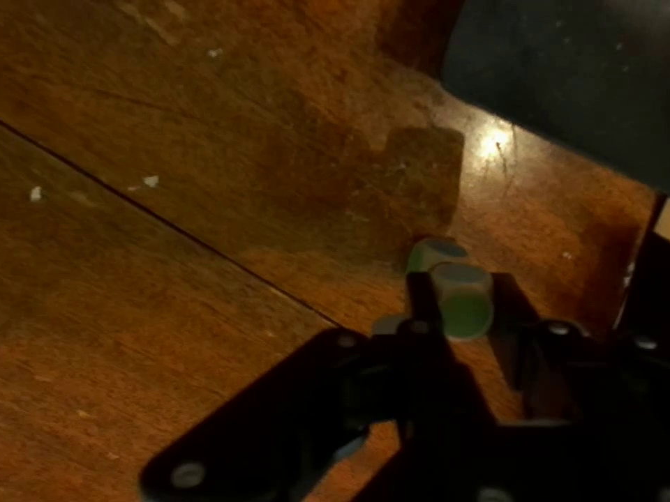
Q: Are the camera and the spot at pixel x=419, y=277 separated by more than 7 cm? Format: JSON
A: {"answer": true}
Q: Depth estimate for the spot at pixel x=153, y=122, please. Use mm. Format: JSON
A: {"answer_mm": 177}
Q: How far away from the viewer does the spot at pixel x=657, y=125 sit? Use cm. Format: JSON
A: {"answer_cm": 15.8}
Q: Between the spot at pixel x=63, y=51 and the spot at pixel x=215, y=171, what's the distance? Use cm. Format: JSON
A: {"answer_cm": 5.8}
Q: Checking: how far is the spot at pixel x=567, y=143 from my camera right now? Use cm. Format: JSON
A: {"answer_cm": 15.5}
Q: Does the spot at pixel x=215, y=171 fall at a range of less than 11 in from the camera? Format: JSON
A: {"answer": true}
